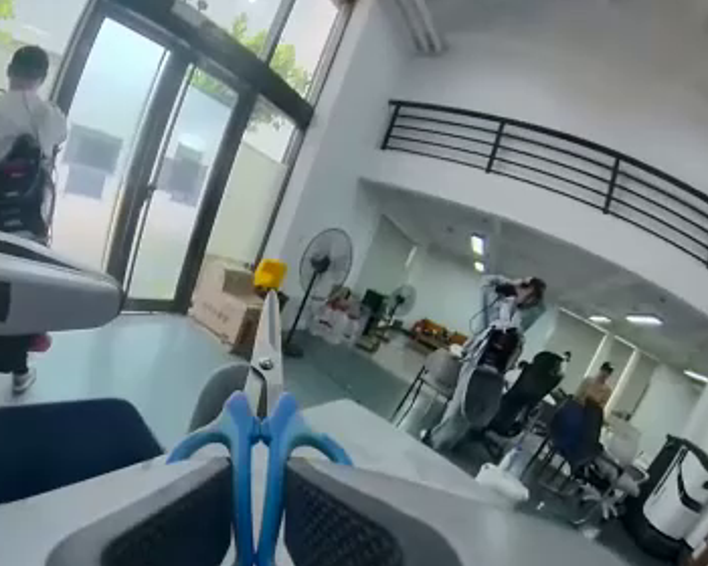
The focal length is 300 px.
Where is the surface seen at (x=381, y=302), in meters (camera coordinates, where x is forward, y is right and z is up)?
(5.897, 0.523, -0.358)

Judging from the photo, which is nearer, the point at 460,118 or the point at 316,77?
the point at 316,77

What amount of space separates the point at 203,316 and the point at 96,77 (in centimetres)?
215.6

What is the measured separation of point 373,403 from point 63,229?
3.043 meters

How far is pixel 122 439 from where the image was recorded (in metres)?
0.352

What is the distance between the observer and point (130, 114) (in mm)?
1726

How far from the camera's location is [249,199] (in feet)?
10.143

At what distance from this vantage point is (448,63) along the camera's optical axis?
4050mm

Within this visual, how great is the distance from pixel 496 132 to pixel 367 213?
214.5 centimetres

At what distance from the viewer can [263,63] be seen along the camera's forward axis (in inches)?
97.99

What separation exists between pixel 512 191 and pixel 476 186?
0.411 meters

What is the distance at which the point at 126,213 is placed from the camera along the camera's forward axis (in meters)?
1.932

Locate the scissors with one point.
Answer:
(257, 431)

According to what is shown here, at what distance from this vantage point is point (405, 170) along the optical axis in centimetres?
397.7

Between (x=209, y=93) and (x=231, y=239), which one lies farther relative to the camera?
(x=231, y=239)

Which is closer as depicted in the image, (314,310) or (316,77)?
(316,77)

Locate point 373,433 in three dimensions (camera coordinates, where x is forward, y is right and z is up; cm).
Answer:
(81.0, 6.9, -41.7)

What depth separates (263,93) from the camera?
103.85 inches
